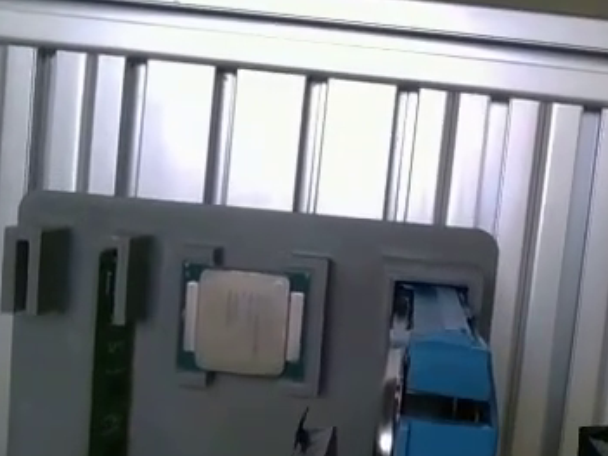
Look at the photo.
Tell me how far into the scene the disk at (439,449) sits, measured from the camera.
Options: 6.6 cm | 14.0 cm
14.0 cm
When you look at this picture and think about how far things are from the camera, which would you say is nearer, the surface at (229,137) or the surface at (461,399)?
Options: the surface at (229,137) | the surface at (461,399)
the surface at (461,399)
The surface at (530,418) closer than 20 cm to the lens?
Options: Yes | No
No
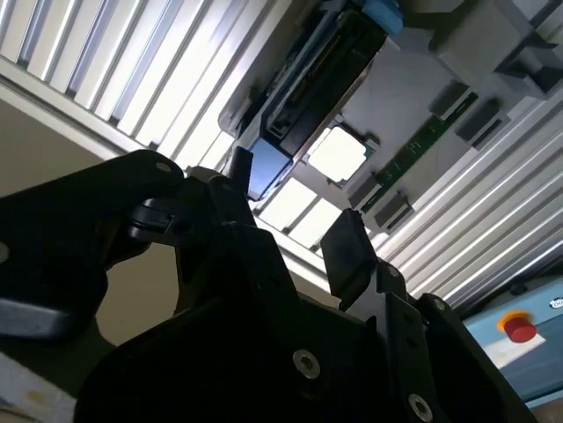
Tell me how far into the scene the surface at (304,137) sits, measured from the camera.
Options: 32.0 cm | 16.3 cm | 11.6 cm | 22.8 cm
16.3 cm
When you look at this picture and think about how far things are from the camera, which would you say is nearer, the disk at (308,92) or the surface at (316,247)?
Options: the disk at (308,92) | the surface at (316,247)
the disk at (308,92)
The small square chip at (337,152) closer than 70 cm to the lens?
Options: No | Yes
Yes
